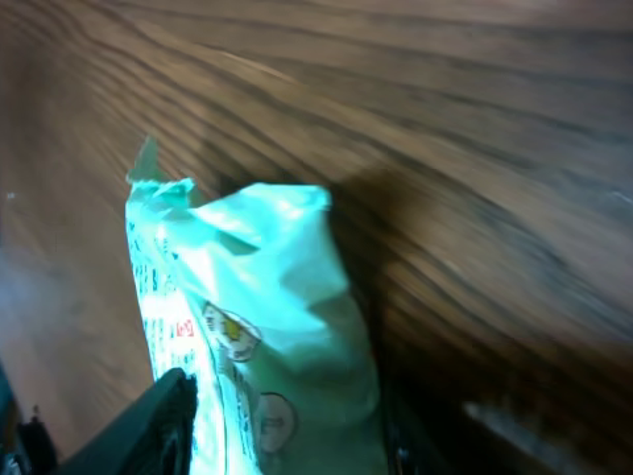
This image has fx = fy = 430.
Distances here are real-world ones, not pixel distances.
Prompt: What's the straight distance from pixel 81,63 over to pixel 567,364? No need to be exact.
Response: about 8 inches

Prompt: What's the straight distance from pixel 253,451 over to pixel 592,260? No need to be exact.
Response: about 3 inches

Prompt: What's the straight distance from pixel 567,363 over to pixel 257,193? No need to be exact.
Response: about 3 inches

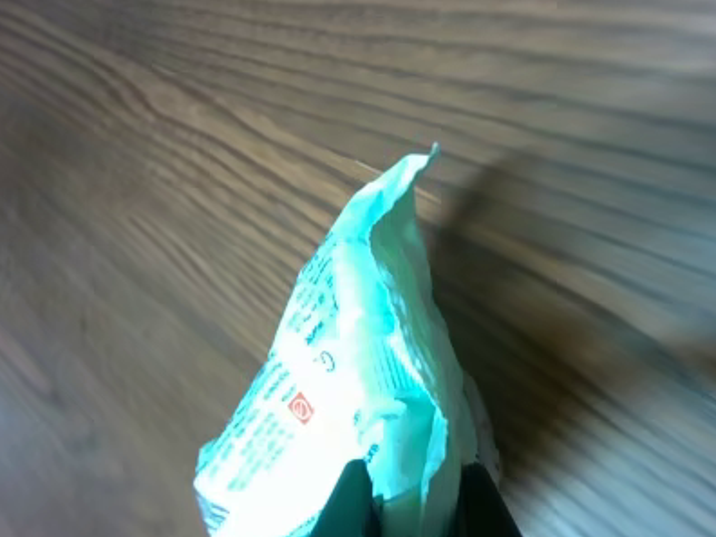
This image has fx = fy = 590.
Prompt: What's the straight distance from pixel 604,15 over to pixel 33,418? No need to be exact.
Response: about 13 inches

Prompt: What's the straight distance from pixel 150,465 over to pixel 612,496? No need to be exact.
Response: about 8 inches

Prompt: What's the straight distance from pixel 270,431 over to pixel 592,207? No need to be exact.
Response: about 3 inches

